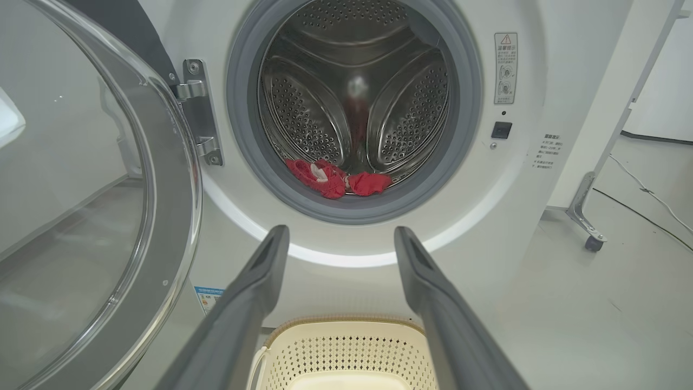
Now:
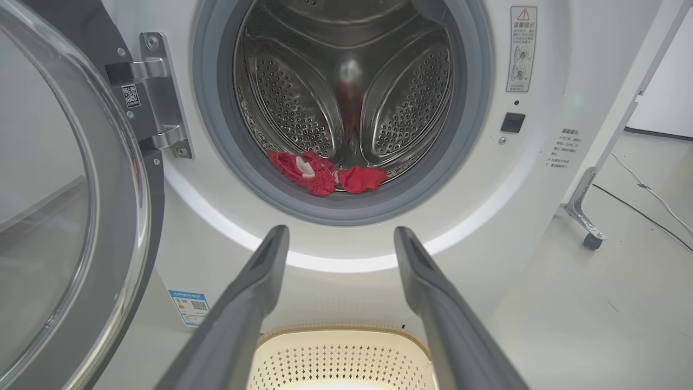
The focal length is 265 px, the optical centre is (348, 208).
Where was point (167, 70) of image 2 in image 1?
[205, 90]
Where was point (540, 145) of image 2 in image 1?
[526, 149]
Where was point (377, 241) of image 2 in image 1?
[381, 239]
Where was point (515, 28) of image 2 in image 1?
[499, 51]
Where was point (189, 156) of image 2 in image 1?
[220, 163]
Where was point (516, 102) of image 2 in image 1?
[504, 112]
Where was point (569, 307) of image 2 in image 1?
[570, 306]
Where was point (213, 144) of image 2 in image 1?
[240, 153]
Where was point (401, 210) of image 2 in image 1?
[404, 211]
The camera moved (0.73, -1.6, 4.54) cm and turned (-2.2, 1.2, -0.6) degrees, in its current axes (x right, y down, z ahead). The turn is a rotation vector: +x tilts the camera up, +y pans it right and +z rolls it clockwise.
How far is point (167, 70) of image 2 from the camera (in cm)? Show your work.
Same point in image 1: (205, 90)
Lens distortion: too large to triangulate
Depth by eye ≈ 28.1 cm
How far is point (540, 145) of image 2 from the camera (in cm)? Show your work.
Same point in image 1: (526, 149)
Lens distortion: small
Without the rotation = (526, 149) rotated by (2.2, -1.2, 0.6) degrees = (520, 141)
Disparity in x = 520 - 540 = -20 px
Pixels from centre = 520 - 348 = 172 px
Depth = (focal length * move right - pixels from centre * move ahead) / disparity = (265 * 0.73 - 172 * 4.54) / (-20) = (193.45 - 780.88) / (-20) = -587.43 / (-20) = 29.4 cm
